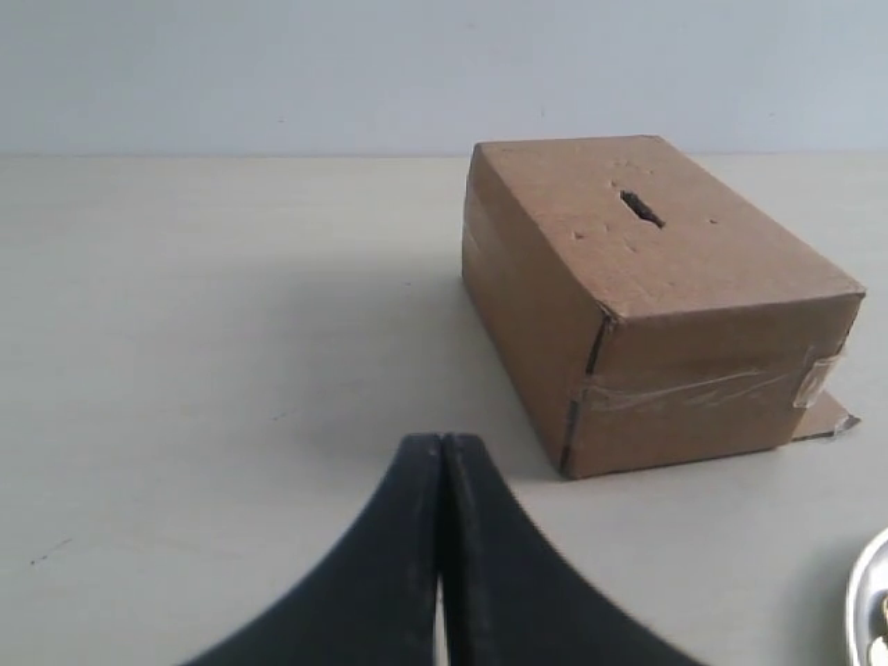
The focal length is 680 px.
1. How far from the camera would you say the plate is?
Depth: 287mm.
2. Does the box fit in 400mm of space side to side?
yes
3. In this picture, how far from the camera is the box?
294mm from the camera.
